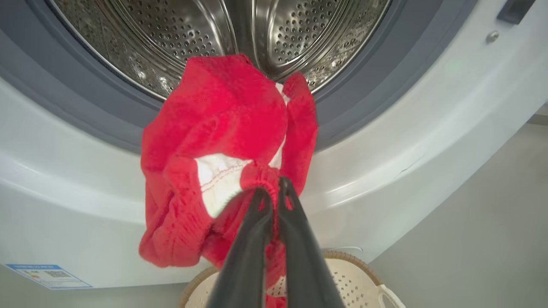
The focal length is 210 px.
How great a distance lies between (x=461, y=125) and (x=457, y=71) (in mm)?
56

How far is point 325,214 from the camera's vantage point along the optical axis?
261 mm

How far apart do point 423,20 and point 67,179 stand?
12.71 inches

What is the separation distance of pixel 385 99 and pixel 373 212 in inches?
6.36

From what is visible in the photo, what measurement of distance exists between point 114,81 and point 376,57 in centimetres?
25.1

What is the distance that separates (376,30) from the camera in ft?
0.59

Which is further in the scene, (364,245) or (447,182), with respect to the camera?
(364,245)

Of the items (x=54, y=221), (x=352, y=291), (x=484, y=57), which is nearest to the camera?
(x=484, y=57)

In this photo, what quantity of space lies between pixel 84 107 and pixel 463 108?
12.66 inches

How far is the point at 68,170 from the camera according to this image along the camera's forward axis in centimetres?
18.0

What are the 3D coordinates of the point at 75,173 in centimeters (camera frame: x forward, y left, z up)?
(18.3, 18.1, -0.6)

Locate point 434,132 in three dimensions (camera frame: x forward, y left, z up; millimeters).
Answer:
(201, -160, 34)

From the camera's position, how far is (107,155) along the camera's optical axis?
0.18m

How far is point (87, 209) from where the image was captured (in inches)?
7.84

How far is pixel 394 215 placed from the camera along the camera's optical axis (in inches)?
11.50

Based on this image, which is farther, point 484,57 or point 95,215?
point 95,215

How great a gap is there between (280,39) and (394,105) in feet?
1.15

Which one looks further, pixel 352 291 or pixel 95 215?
pixel 352 291

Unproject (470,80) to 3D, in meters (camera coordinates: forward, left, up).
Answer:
(0.168, -0.168, 0.074)

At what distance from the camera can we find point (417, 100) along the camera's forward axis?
0.18 m

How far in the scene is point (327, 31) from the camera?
43.3 centimetres

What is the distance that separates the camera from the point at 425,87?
0.561 feet

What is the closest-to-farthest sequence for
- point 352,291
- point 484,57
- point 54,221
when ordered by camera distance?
1. point 484,57
2. point 54,221
3. point 352,291
